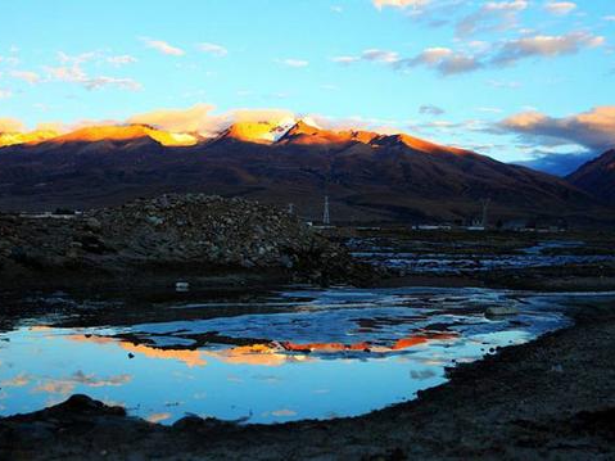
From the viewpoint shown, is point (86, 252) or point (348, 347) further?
point (86, 252)

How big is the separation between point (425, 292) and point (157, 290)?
12.4 m

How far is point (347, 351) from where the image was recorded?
61.3 feet

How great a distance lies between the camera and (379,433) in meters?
11.2

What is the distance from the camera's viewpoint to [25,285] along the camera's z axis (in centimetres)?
3089

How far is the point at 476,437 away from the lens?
10885 millimetres

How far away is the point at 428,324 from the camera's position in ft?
80.1

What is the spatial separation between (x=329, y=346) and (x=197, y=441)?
9075 mm

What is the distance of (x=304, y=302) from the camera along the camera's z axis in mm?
30475

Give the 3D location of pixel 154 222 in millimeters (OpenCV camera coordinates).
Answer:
(-8311, -417, 42973)

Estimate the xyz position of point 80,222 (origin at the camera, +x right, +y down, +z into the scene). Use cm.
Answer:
(-1190, -40, 4129)

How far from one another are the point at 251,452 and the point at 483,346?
11358 millimetres

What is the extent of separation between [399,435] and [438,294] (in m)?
25.3

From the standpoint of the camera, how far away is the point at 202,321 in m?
23.6

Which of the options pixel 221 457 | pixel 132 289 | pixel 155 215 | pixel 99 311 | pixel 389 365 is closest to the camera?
pixel 221 457

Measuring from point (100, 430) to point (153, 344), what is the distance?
8041 mm

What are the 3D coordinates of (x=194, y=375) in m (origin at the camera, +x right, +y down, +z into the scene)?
(-2.19, 2.81, 15.34)

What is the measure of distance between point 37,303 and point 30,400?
14.7 meters

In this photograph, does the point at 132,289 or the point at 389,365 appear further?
the point at 132,289

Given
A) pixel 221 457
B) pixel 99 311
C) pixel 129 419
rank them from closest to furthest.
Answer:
1. pixel 221 457
2. pixel 129 419
3. pixel 99 311

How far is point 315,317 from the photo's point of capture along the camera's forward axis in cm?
2520

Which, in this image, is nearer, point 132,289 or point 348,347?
point 348,347

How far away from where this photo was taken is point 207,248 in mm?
41762
